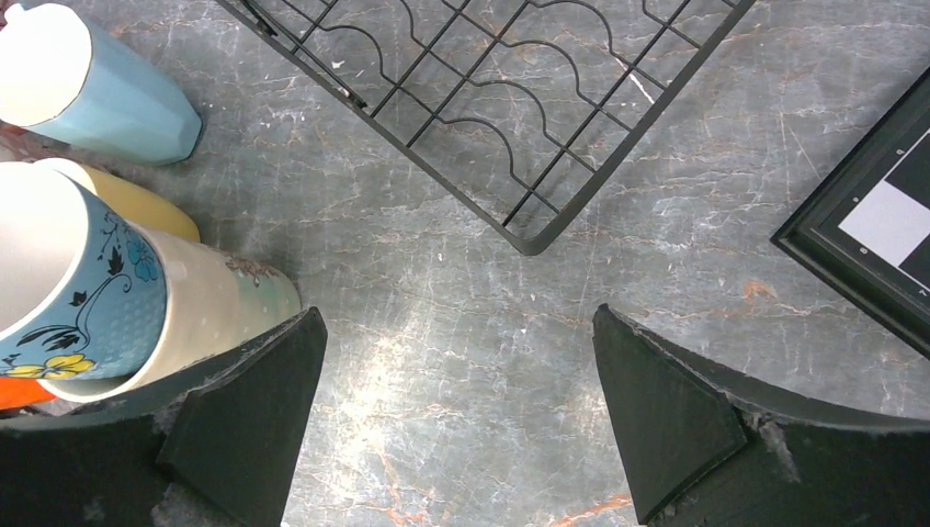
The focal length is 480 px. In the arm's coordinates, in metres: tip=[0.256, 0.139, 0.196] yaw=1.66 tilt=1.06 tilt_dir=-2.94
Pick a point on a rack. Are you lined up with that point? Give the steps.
Rack: at (511, 93)
Where the gripper would land, going straight down: (512, 330)
Error right in the image ≈ 0.003 m
Error up in the image ≈ 0.174 m
Image right, in the arm's axes = (cos(yaw), sin(yaw)) = (cos(1.66), sin(1.66)) = (-0.089, 0.996)
Image up, in the arm's axes = (-sin(yaw), cos(yaw)) = (-0.996, -0.089)
Move = error right × image right + error up × image up = 0.003 × (-0.089, 0.996) + 0.174 × (-0.996, -0.089) = (-0.174, -0.012) m
Target = tip + move = (0.256, 0.139) + (-0.174, -0.012) = (0.082, 0.127) m
Length of the move = √((-0.174)² + (-0.012)²) = 0.174 m
Lined up (within 0.02 m)? 0.174 ≥ 0.02, so no
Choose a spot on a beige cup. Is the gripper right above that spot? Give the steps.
Beige cup: at (234, 296)
Where the gripper would land, going straight down: (512, 330)
Error right in the image ≈ -0.157 m
Error up in the image ≈ 0.018 m
Image right, in the arm's axes = (cos(yaw), sin(yaw)) = (cos(1.66), sin(1.66)) = (-0.089, 0.996)
Image up, in the arm's axes = (-sin(yaw), cos(yaw)) = (-0.996, -0.089)
Move = error right × image right + error up × image up = -0.157 × (-0.089, 0.996) + 0.018 × (-0.996, -0.089) = (-0.004, -0.158) m
Target = tip + move = (0.256, 0.139) + (-0.004, -0.158) = (0.252, -0.019) m
Length of the move = √((-0.004)² + (-0.158)²) = 0.158 m
Lined up (within 0.02 m)? 0.158 ≥ 0.02, so no
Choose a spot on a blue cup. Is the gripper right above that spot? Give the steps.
Blue cup: at (82, 286)
Where the gripper would land, going straight down: (512, 330)
Error right in the image ≈ -0.144 m
Error up in the image ≈ 0.013 m
Image right, in the arm's axes = (cos(yaw), sin(yaw)) = (cos(1.66), sin(1.66)) = (-0.089, 0.996)
Image up, in the arm's axes = (-sin(yaw), cos(yaw)) = (-0.996, -0.089)
Move = error right × image right + error up × image up = -0.144 × (-0.089, 0.996) + 0.013 × (-0.996, -0.089) = (0.000, -0.145) m
Target = tip + move = (0.256, 0.139) + (0.000, -0.145) = (0.256, -0.006) m
Length of the move = √(0.000² + (-0.145)²) = 0.145 m
Lined up (within 0.02 m)? 0.145 ≥ 0.02, so no
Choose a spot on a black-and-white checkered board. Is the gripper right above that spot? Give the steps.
Black-and-white checkered board: at (886, 224)
Where the gripper would land, going straight down: (512, 330)
Error right in the image ≈ 0.213 m
Error up in the image ≈ 0.056 m
Image right, in the arm's axes = (cos(yaw), sin(yaw)) = (cos(1.66), sin(1.66)) = (-0.089, 0.996)
Image up, in the arm's axes = (-sin(yaw), cos(yaw)) = (-0.996, -0.089)
Move = error right × image right + error up × image up = 0.213 × (-0.089, 0.996) + 0.056 × (-0.996, -0.089) = (-0.075, 0.207) m
Target = tip + move = (0.256, 0.139) + (-0.075, 0.207) = (0.181, 0.346) m
Length of the move = √((-0.075)² + 0.207²) = 0.220 m
Lined up (within 0.02 m)? 0.220 ≥ 0.02, so no
